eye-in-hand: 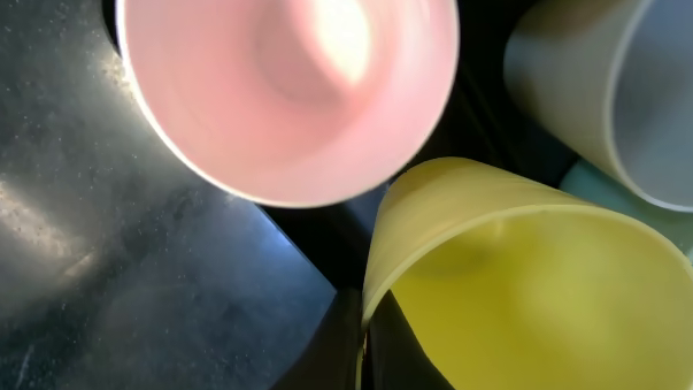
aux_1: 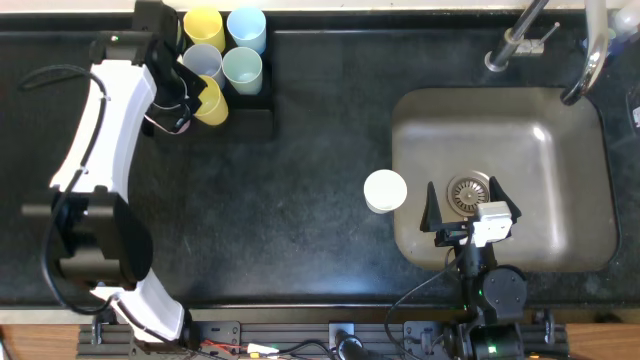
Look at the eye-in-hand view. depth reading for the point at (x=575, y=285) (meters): 0.13
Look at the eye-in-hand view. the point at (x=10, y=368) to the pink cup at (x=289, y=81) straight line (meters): 0.23
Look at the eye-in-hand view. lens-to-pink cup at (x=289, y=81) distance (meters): 0.15
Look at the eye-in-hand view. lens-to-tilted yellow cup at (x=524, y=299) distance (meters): 0.14
